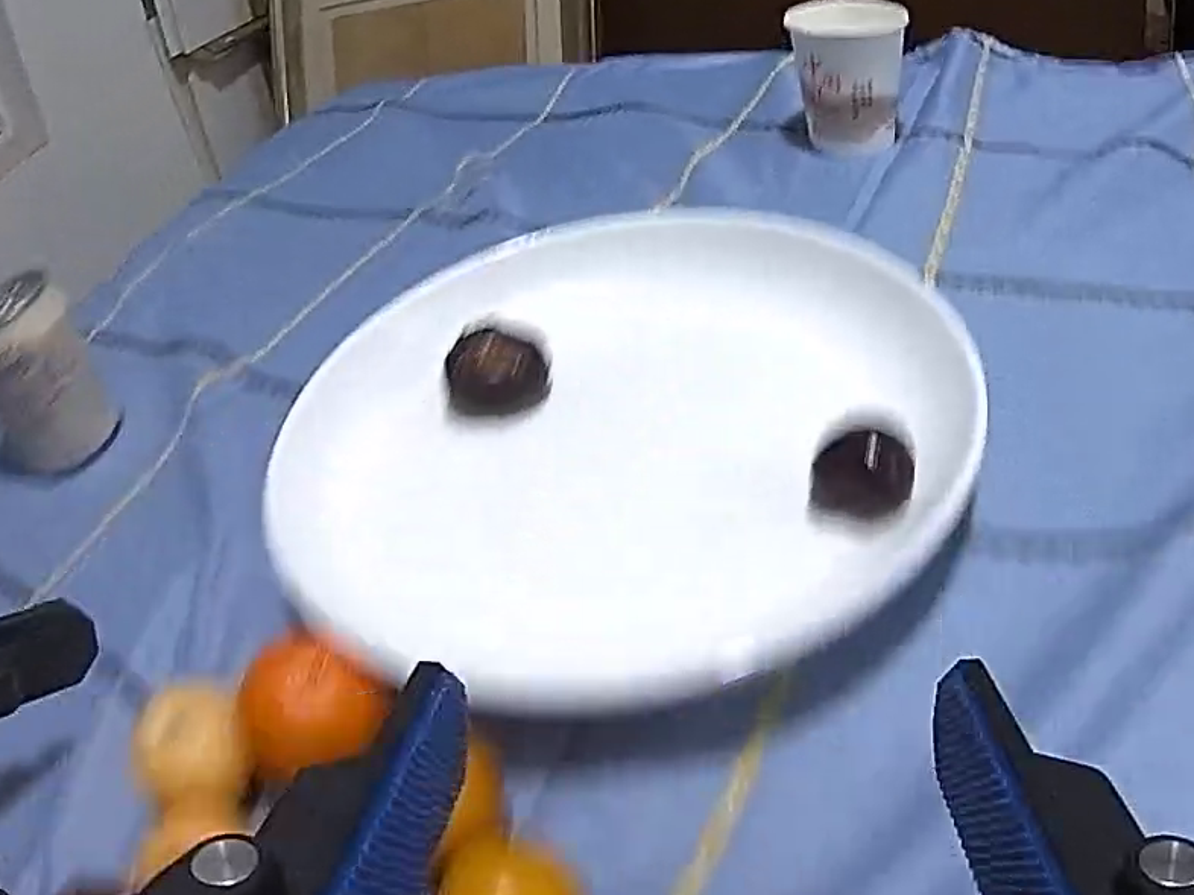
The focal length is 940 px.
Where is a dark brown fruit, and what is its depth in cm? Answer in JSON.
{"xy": [491, 370], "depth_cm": 35.8}
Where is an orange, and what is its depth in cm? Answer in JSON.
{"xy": [306, 705], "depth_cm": 23.7}
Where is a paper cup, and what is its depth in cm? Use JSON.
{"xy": [846, 40], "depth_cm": 48.8}
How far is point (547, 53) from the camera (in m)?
1.370
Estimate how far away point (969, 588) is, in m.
0.288
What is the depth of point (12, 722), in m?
0.273
